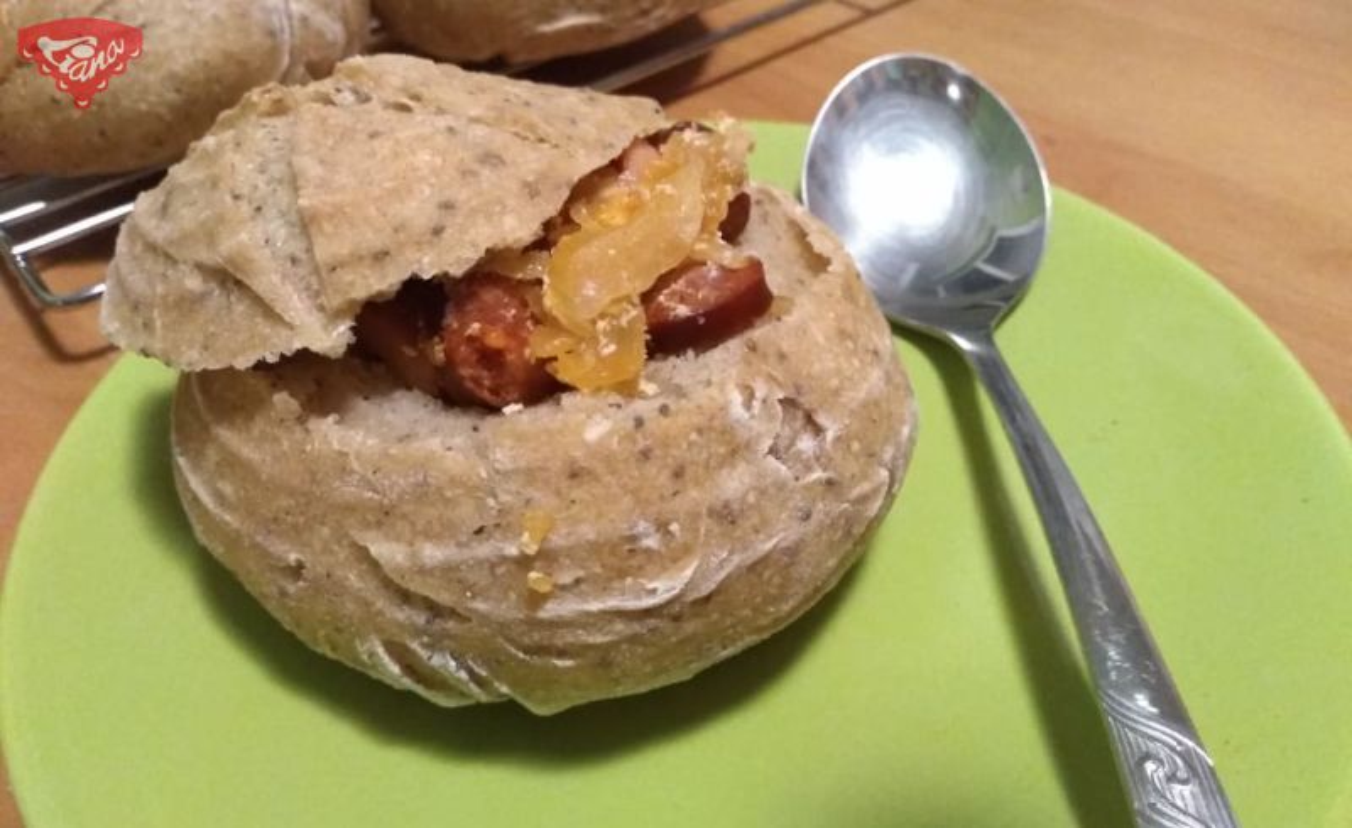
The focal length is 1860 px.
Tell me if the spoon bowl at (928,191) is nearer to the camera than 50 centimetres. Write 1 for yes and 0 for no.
1

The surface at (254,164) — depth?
28.4 centimetres

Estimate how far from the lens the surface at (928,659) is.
30.0 centimetres

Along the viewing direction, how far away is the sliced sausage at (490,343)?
27.9 centimetres

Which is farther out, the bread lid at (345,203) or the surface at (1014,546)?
the surface at (1014,546)

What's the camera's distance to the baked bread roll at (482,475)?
27.3 centimetres

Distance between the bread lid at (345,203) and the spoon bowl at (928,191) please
14.9 centimetres

